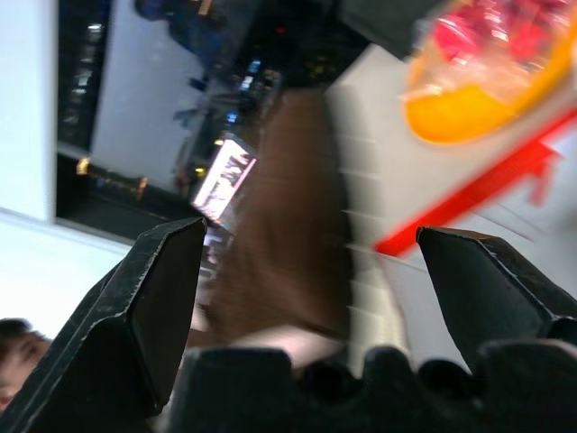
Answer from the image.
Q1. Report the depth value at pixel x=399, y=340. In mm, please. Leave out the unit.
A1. 283

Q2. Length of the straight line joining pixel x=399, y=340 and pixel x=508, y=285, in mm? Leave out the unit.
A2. 240

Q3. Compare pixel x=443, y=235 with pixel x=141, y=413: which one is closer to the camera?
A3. pixel x=141, y=413

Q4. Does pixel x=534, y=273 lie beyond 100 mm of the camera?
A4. No.

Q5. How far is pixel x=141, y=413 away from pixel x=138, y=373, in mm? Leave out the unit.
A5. 9

